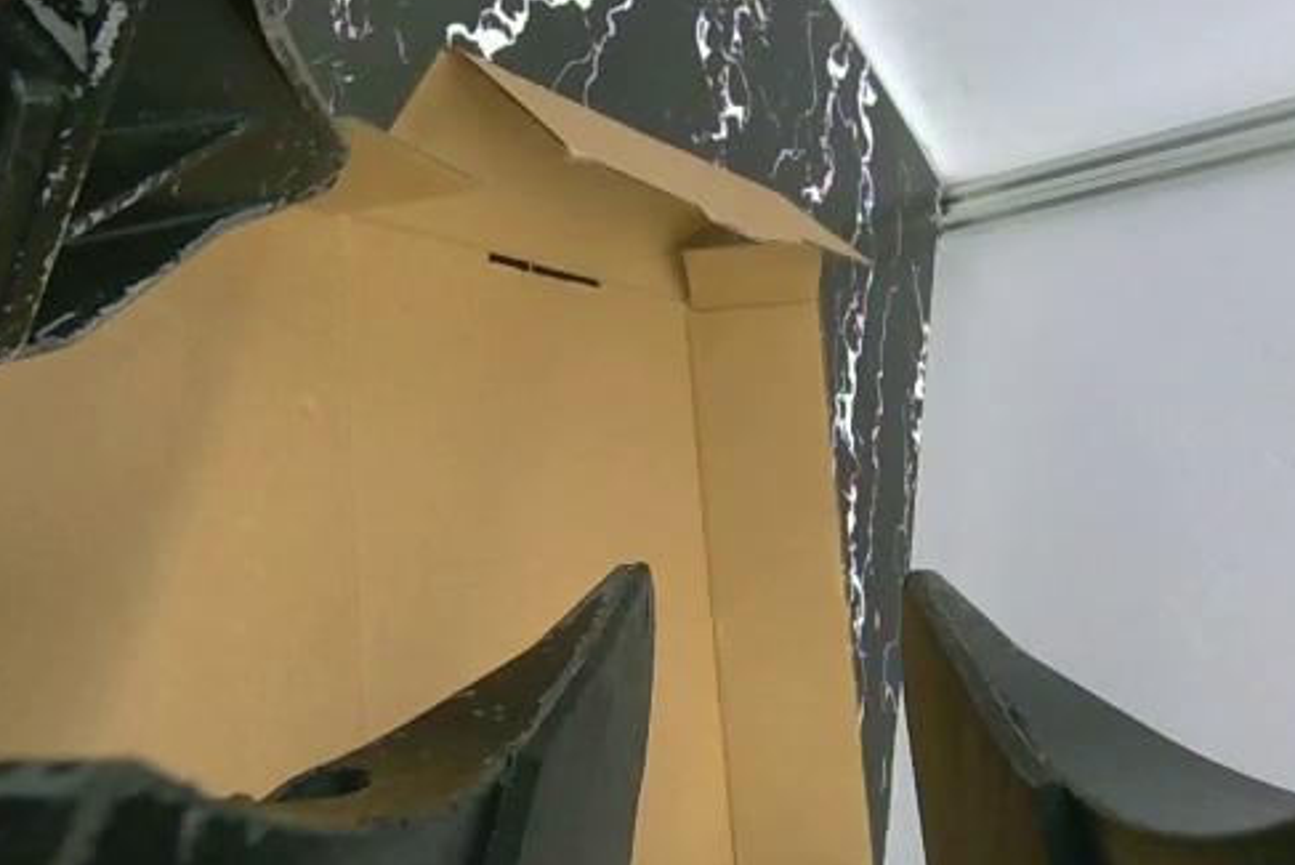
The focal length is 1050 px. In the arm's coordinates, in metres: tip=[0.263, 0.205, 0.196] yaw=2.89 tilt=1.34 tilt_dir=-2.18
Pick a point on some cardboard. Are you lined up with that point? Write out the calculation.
Cardboard: at (235, 528)
Spot straight below the gripper: (128, 660)
Error right in the picture: about 0.022 m
Error up in the picture: about 0.037 m
Picture right, in the arm's axes = (cos(yaw), sin(yaw)) = (cos(2.89), sin(2.89)) = (-0.969, 0.249)
Picture up, in the arm's axes = (-sin(yaw), cos(yaw)) = (-0.249, -0.969)
Move = error right * picture right + error up * picture up = 0.022 * (-0.969, 0.249) + 0.037 * (-0.249, -0.969) = (-0.031, -0.030) m
Goal = tip + move = (0.263, 0.205) + (-0.031, -0.030) = (0.232, 0.175) m
Distance to move = sqrt((-0.031)^2 + (-0.030)^2) = 0.043 m
Lined up (within 0.02 m)? 0.043 >= 0.02, so no
